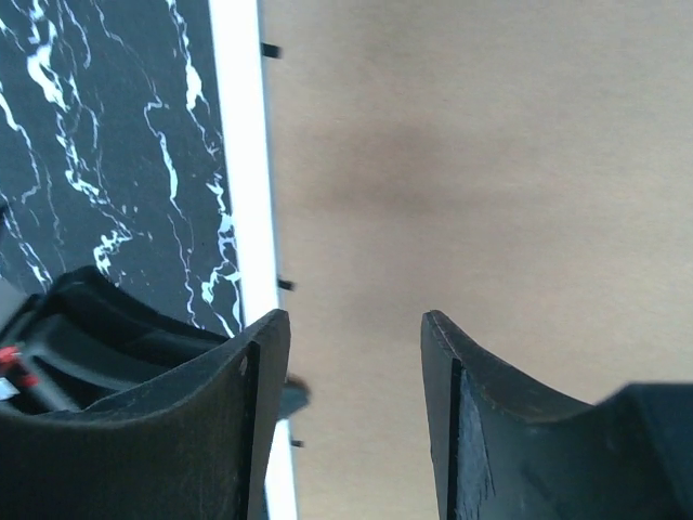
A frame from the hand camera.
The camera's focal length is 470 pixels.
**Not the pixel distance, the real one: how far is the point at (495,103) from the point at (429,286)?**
about 9.0 centimetres

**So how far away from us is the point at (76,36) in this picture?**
about 32.8 centimetres

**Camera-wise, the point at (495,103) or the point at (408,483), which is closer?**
the point at (495,103)

